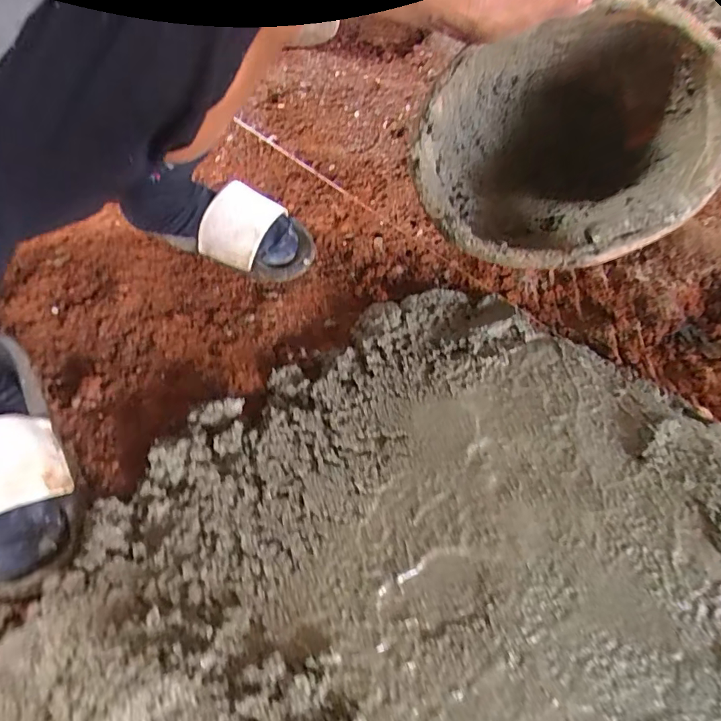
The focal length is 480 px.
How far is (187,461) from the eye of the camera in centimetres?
41.6

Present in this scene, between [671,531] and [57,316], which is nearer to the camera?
[671,531]

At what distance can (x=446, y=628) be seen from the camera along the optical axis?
0.361 m

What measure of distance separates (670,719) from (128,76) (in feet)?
1.886

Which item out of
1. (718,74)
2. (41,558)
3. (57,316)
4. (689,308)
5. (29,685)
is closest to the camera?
(29,685)

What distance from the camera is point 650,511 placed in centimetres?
42.2

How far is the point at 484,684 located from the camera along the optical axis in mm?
341

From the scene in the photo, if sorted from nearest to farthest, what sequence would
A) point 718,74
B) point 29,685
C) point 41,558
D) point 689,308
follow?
point 29,685, point 41,558, point 718,74, point 689,308

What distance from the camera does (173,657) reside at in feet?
1.075

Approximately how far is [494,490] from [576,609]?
0.103m

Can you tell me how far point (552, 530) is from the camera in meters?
0.408

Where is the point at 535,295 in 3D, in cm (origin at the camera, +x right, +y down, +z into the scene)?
(21.9, -8.1, 60.8)

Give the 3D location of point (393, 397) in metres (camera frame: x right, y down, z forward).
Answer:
(0.032, 0.036, 0.478)

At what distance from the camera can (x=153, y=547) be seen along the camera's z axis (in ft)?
1.258

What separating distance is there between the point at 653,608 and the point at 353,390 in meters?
0.302

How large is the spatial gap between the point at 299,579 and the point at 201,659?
3.26 inches

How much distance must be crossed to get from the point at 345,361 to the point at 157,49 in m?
0.303

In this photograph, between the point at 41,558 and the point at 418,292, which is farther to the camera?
the point at 418,292

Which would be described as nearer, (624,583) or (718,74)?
(624,583)

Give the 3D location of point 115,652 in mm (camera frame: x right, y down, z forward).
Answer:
(-164, 196, 326)

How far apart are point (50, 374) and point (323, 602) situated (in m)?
0.372

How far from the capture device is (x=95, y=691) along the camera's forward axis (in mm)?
312

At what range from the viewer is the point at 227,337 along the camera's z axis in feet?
1.760
